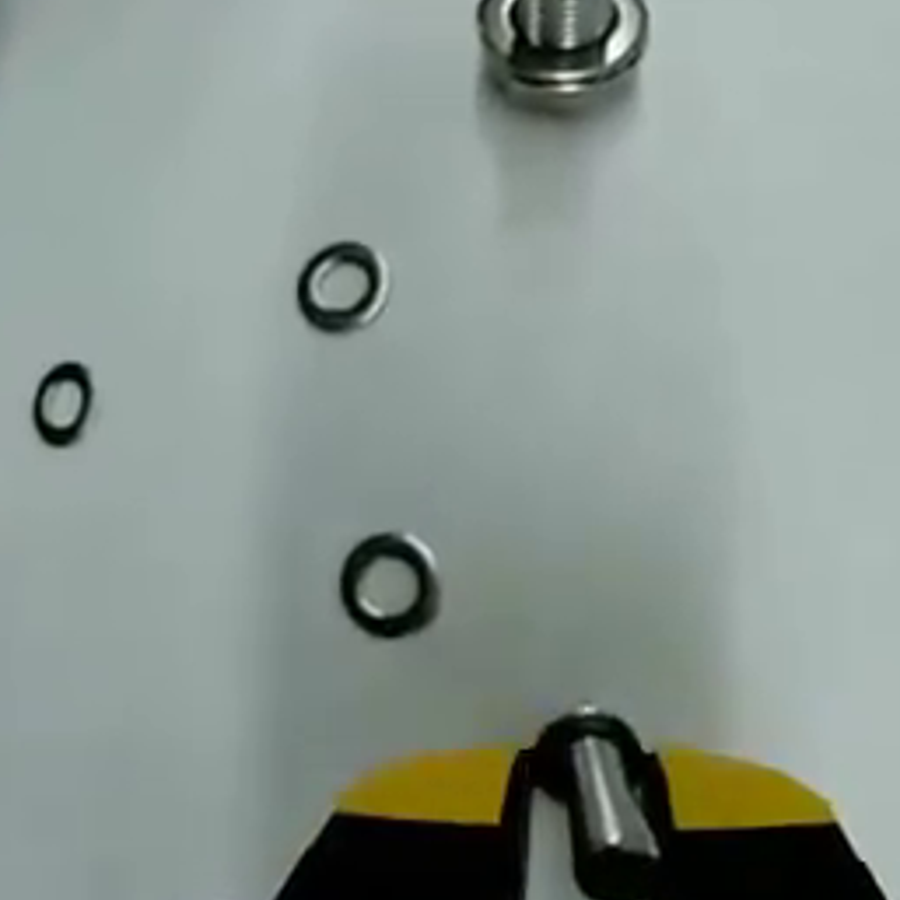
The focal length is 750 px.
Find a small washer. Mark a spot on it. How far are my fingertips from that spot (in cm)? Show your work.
Where the fingertips would meet: pixel (575, 770), depth ≈ 12.5 cm
Small washer: pixel (383, 551), depth ≈ 13.3 cm
Ahead = object depth - fingertip depth = 13.3 - 12.5 = 0.8 cm
Right of the fingertips ≈ -3.5 cm
Down from the fingertips ≈ -4.0 cm
Straight-line distance = √(ahead² + right² + down²) = √(0.8² + (-3.5)² + (-4.0)²) = 5.4 cm
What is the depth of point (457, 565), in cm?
13.3
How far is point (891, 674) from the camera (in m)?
0.128
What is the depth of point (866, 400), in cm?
13.8
